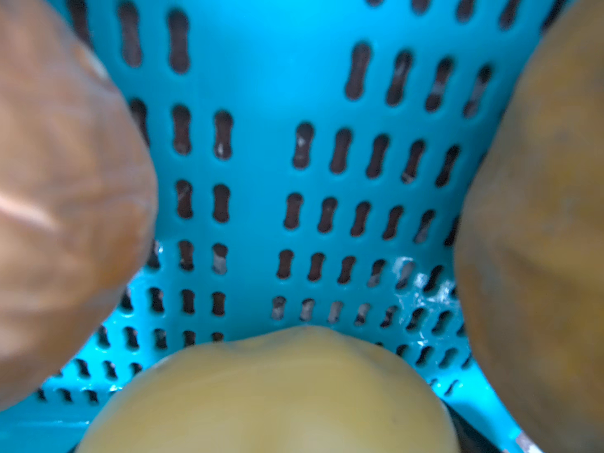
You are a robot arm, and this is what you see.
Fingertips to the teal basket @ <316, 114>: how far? Around 0.09 metres, I'd say.
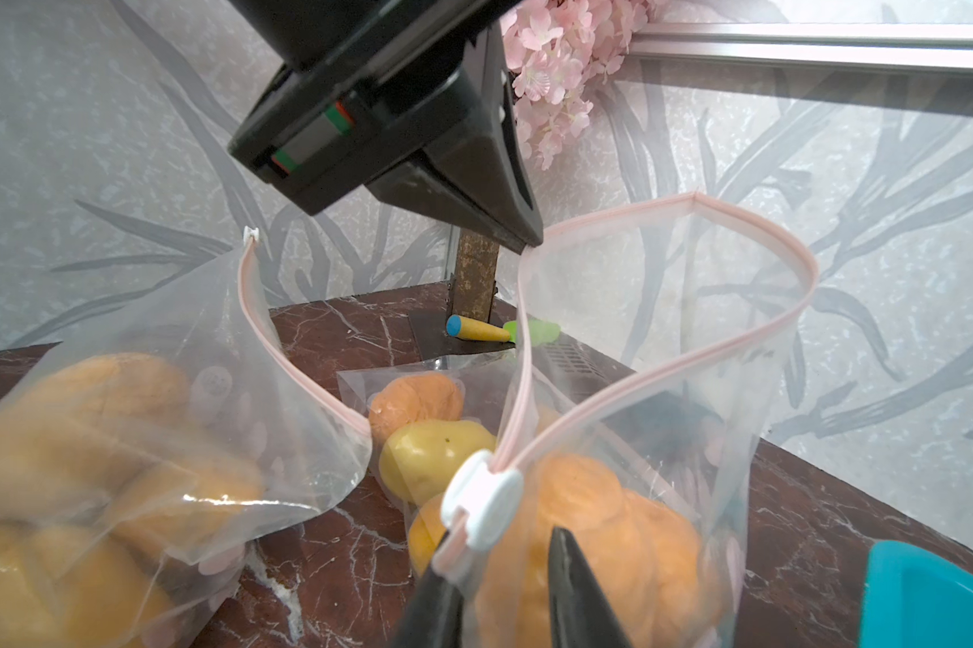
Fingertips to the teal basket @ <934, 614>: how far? Around 0.25 metres, I'd say.
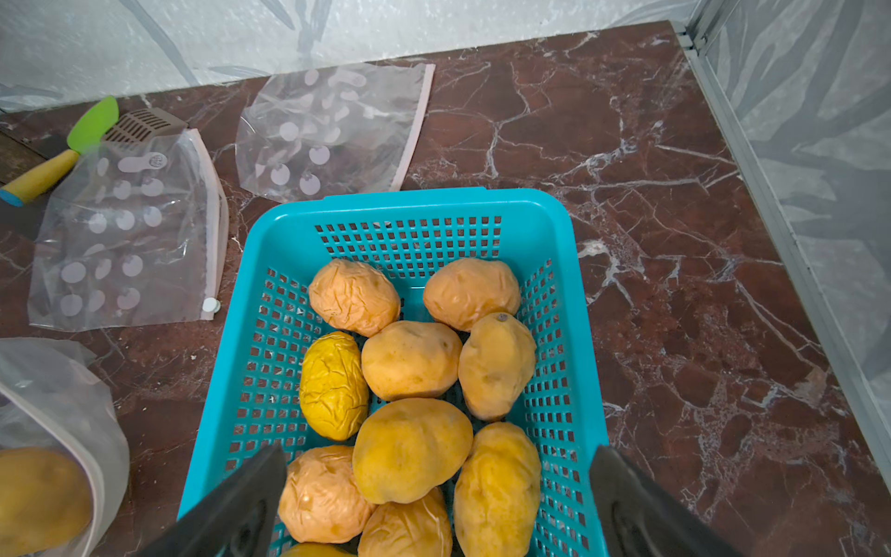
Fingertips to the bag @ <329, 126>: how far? Around 0.43 metres, I'd say.
